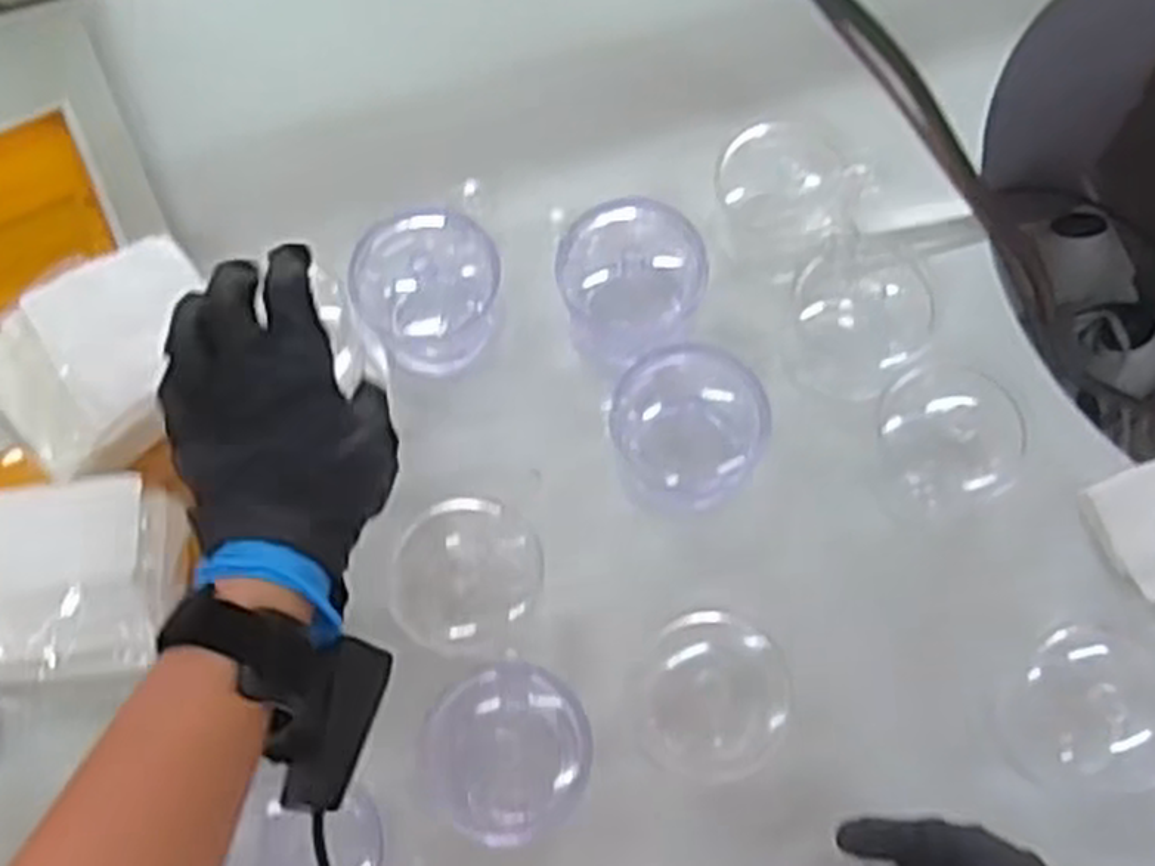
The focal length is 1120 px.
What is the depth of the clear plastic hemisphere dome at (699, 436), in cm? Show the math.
Endpoints: (689, 343), (689, 509)
Actual span ≈ 9.1 cm
Span in pixels = 509 − 343 = 166 px
Distance = focal length × actual span / span in pixels = 1120 × 9.1 / 166 = 61.4 cm
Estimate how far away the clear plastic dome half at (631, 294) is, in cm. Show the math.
Endpoints: (621, 198), (621, 369)
Actual span ≈ 9.8 cm
Span in pixels = 369 − 198 = 171 px
Distance = focal length × actual span / span in pixels = 1120 × 9.8 / 171 = 64.2 cm
